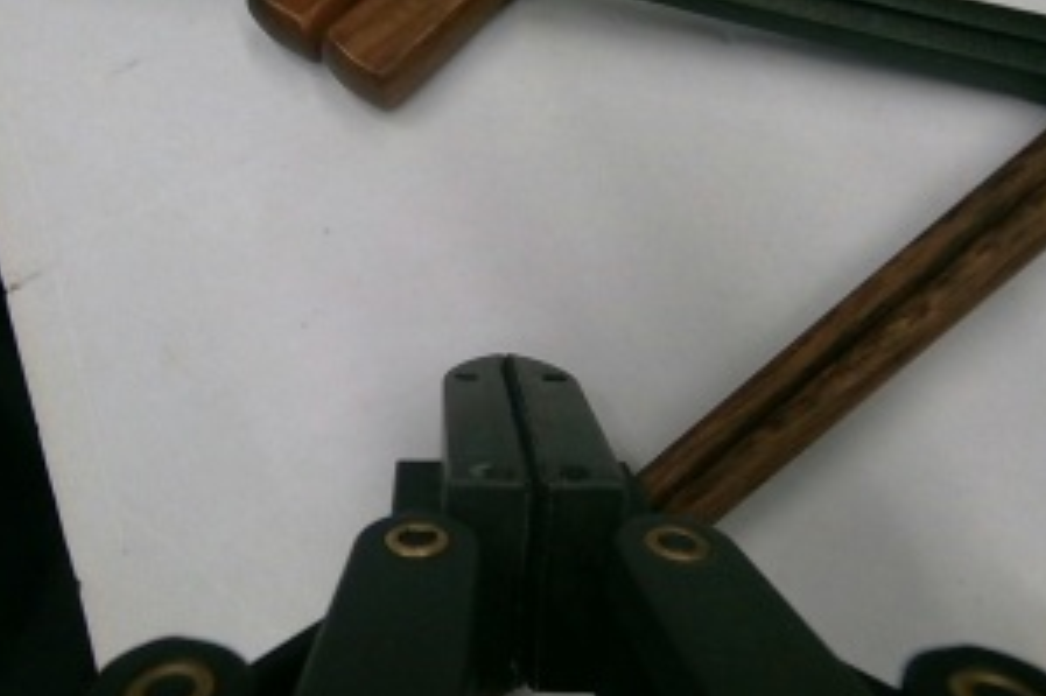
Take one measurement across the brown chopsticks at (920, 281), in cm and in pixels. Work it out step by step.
Real span ≈ 1.2 cm
Edges: (899, 256), (953, 320)
Span in the image = √((953 − 899)² + (320 − 256)²) = 84 px
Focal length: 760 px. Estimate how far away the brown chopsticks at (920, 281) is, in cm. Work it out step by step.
Distance = focal length × real span ÷ span in the image = 760 × 1.2 ÷ 84 = 10.9 cm
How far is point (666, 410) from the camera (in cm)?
11.1
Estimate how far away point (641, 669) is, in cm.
6.2
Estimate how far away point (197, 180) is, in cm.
12.9
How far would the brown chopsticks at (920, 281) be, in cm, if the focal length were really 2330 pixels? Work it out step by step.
Distance = focal length × real span ÷ span in the image = 2330 × 1.2 ÷ 84 = 33.3 cm
